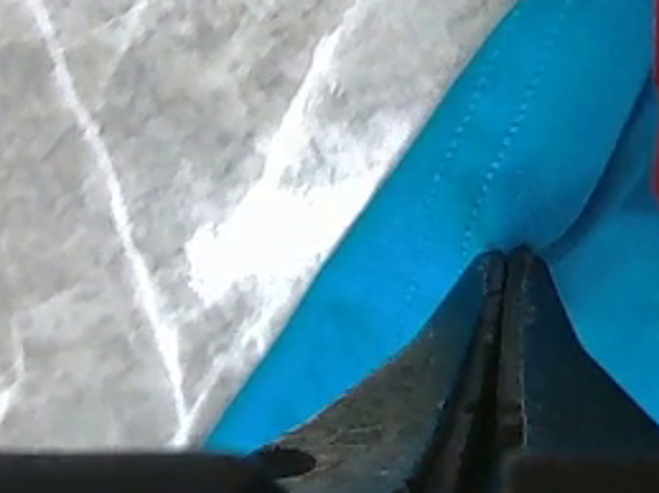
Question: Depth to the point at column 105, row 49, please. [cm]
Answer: It's 17.3 cm away.

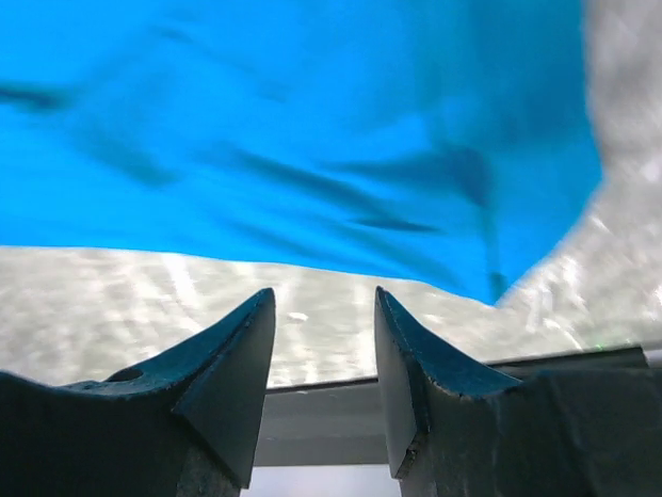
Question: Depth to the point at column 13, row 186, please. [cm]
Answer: It's 26.8 cm away.

